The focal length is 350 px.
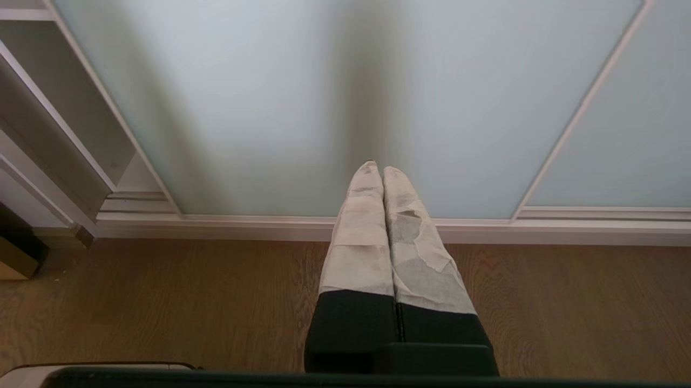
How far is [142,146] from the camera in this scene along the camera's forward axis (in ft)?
2.337

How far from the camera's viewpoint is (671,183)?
2.704 feet

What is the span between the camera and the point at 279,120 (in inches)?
25.91

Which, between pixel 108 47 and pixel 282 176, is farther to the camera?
pixel 282 176

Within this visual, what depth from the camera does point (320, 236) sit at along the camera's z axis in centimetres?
94.5

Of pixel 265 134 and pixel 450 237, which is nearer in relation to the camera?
pixel 265 134

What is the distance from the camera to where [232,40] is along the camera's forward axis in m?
0.537

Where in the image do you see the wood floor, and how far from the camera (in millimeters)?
(162, 302), 843 millimeters

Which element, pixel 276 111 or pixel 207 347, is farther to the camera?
pixel 207 347

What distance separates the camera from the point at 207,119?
659 mm

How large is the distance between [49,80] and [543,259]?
1.273 meters

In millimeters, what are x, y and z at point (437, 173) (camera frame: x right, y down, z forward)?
(199, -50, 777)

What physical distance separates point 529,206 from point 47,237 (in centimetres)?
124.8

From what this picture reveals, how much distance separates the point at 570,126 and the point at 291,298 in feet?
2.347

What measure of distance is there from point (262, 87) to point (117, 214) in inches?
23.75

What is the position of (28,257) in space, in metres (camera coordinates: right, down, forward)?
(-0.792, 0.152, 0.856)

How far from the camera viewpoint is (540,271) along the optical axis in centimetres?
93.9

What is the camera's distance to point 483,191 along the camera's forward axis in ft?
2.720
